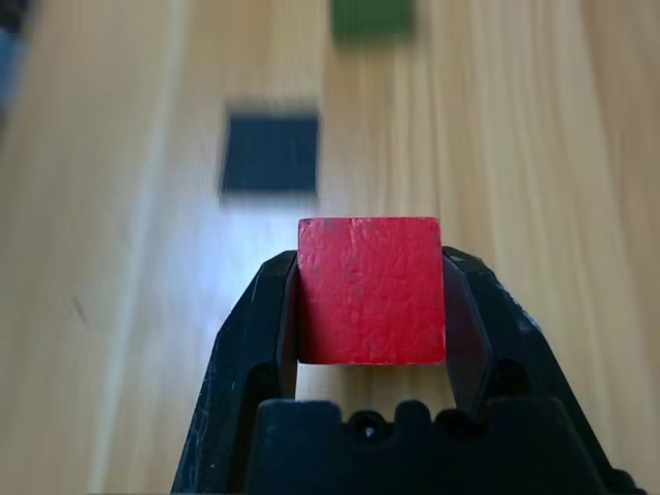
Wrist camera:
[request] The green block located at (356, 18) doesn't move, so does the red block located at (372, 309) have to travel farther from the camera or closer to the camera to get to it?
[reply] farther
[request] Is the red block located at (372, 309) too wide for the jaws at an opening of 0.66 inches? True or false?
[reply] true
